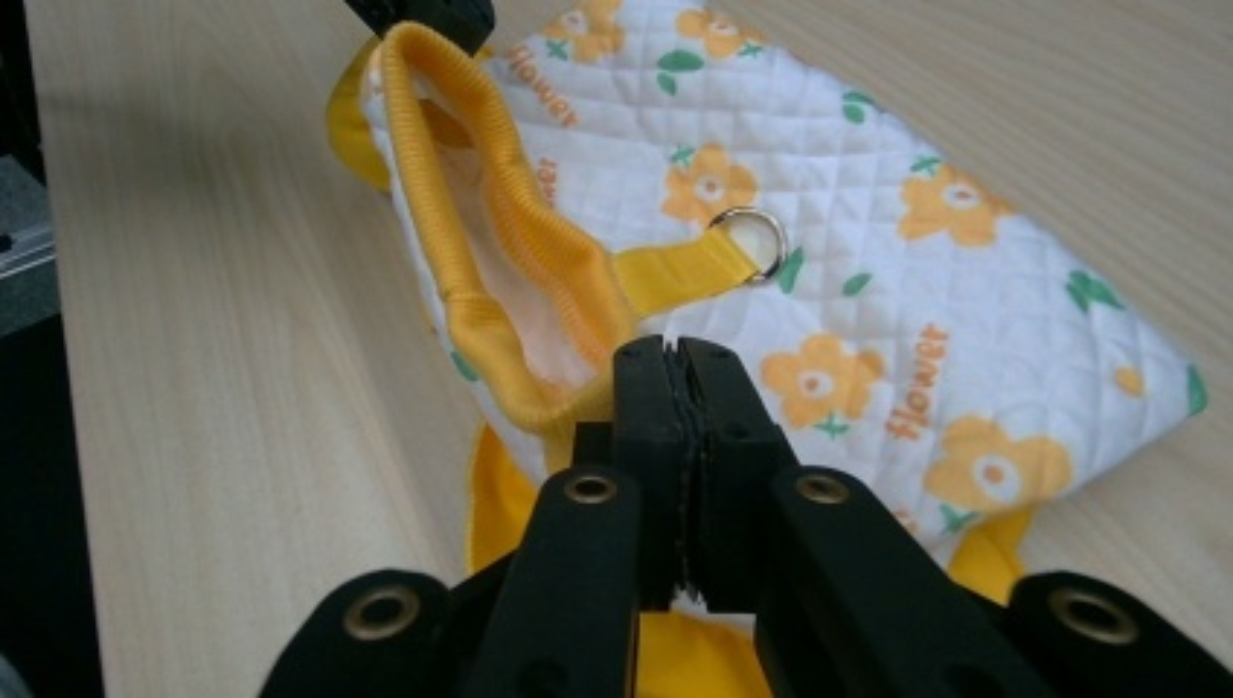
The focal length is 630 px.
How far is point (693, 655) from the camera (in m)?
0.13
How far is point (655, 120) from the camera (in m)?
0.20
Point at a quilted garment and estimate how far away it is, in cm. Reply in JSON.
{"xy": [964, 373], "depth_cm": 14.6}
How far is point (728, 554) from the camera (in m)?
0.07
